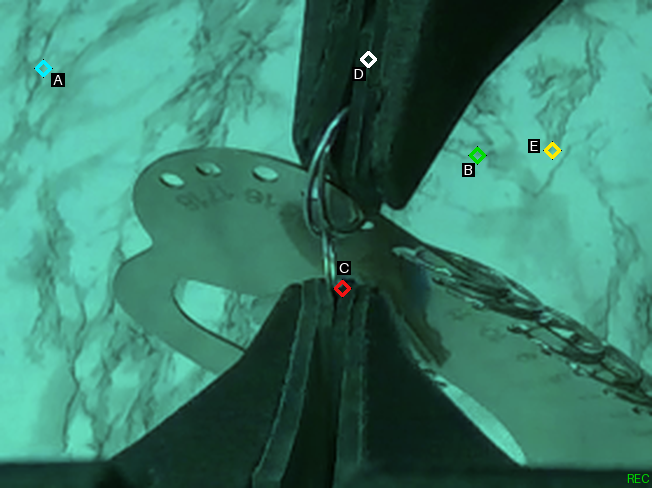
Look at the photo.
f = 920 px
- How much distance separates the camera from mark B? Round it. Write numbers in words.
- fifty centimetres
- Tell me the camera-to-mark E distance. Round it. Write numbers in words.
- forty-nine centimetres
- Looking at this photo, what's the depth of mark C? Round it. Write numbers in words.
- fourteen centimetres
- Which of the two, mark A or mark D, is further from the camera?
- mark A
